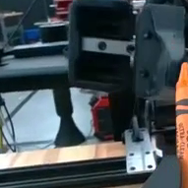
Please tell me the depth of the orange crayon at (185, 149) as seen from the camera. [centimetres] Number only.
9.8

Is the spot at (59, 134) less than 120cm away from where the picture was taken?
No

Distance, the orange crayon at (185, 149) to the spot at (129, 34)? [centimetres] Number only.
13.2

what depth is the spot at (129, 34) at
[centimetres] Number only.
21.8

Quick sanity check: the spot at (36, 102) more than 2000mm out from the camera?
Yes

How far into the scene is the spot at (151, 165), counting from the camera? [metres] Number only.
0.541

